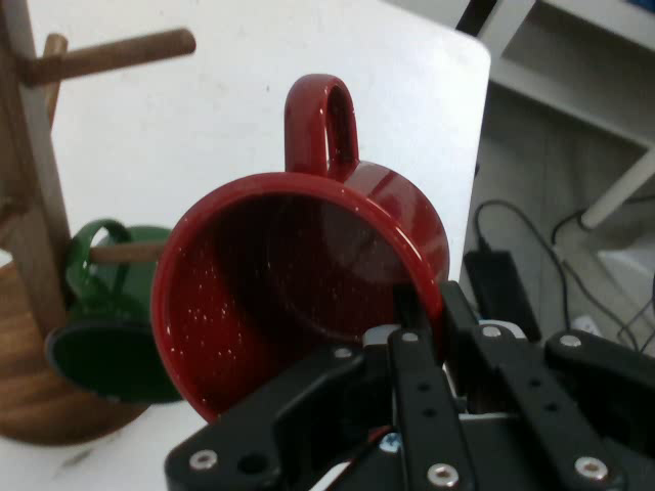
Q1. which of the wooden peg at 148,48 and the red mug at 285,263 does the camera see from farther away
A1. red mug

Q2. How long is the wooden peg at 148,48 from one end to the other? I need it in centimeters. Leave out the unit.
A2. 6.1

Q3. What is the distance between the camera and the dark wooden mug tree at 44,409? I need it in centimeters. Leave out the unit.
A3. 38.4

